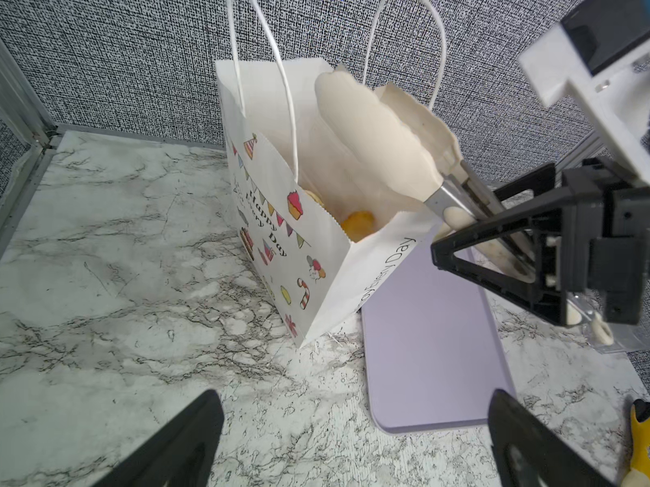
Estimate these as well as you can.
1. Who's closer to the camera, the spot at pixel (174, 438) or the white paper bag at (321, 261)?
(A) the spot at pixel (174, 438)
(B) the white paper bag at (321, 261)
A
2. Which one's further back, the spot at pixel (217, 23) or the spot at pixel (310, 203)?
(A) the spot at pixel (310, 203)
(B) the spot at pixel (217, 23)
B
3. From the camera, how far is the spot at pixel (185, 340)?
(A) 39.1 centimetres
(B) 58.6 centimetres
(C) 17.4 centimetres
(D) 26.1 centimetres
A
